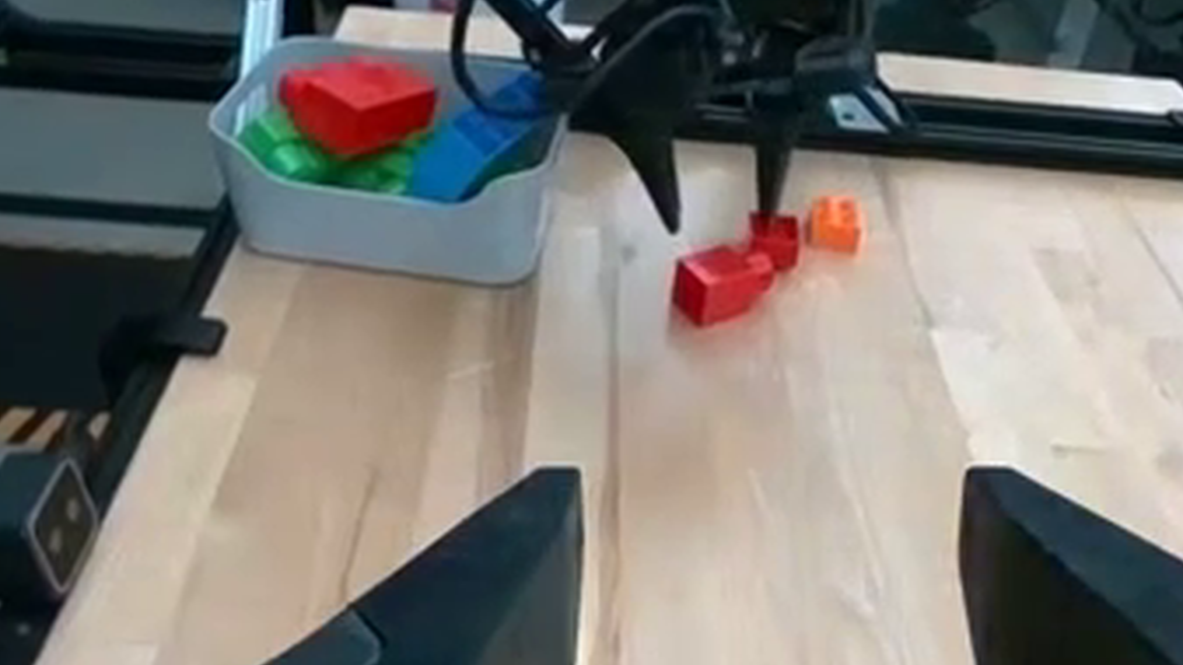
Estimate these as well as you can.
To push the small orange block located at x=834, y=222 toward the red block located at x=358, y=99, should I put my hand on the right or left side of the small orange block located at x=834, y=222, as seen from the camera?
right

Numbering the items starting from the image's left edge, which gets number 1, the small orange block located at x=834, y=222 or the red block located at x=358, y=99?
the red block

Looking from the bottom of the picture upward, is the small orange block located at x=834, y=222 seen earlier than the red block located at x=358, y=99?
yes

